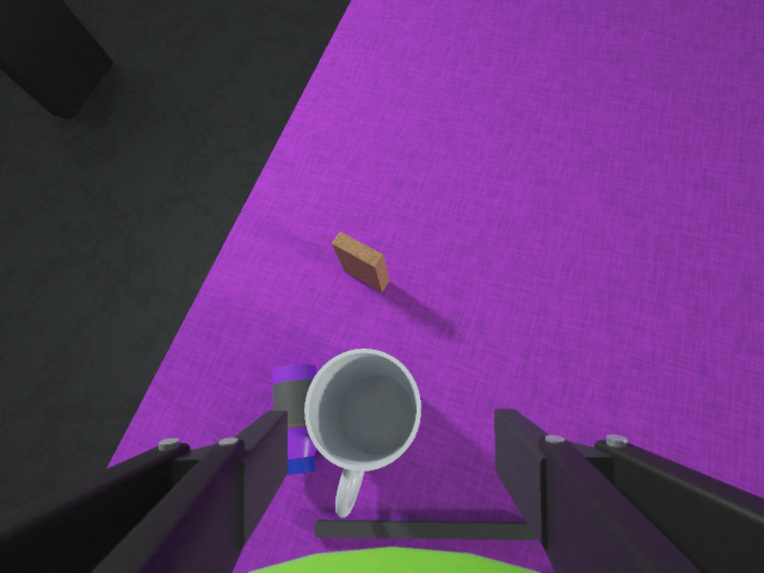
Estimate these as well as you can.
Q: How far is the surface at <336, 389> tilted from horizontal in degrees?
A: About 87°
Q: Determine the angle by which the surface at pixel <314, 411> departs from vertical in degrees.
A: About 2°
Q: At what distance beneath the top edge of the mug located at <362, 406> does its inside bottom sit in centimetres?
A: About 10.0 cm
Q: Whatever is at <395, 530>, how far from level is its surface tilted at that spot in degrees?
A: About 0°
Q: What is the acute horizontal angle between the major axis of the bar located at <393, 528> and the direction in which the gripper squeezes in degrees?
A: About 0°
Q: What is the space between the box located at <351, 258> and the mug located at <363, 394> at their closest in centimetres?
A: About 8.6 cm
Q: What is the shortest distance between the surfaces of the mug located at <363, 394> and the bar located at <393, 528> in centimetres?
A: About 2.7 cm
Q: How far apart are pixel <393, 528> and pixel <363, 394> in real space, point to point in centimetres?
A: About 12.3 cm
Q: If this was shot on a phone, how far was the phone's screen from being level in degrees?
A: About 21°
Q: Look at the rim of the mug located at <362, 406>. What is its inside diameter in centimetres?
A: About 8.6 cm
